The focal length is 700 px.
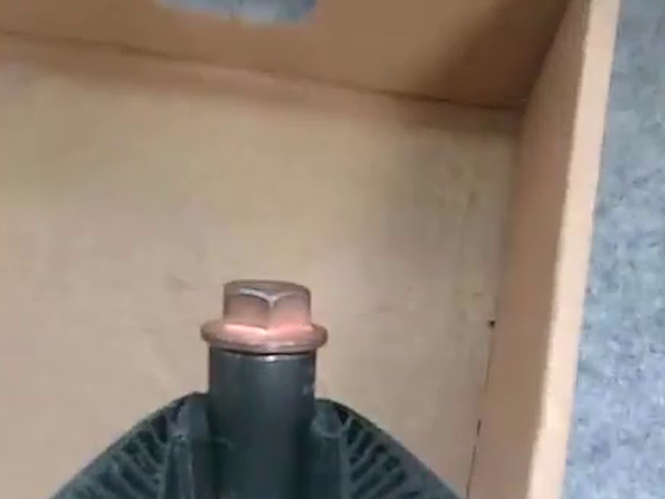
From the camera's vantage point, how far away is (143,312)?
206 mm

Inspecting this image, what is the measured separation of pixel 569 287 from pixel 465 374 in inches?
2.76

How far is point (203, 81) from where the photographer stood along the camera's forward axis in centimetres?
23.3

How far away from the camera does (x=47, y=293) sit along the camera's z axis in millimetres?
211

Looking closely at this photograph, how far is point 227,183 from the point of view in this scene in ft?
0.71

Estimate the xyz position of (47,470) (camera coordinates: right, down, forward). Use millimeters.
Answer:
(-78, 61, 192)

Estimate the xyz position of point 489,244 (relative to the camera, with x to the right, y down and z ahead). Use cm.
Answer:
(4.5, -0.2, 20.5)

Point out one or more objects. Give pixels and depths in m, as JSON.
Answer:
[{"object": "cardboard box", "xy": [547, 256], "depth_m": 0.140}]

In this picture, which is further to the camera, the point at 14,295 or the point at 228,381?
the point at 14,295

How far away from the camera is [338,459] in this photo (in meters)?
0.11

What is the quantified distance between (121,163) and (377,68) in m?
0.09

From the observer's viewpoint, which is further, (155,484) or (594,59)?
(594,59)

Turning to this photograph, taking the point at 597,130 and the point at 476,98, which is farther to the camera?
the point at 476,98

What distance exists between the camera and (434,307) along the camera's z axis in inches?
7.83

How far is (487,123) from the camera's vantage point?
219 millimetres

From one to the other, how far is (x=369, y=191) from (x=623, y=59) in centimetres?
8.8

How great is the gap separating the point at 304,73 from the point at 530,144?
0.08m

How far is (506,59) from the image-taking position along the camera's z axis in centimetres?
20.6
